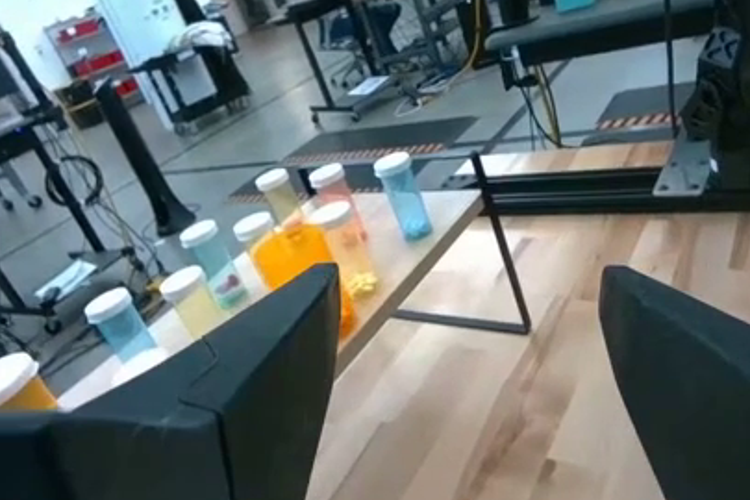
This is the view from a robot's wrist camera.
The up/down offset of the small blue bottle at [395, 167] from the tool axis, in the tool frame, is 7.8 centimeters down.
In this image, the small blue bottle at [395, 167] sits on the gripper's left.
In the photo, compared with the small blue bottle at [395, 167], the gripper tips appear lower.
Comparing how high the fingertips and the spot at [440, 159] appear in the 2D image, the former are lower.
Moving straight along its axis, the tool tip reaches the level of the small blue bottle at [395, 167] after 30.6 centimeters.
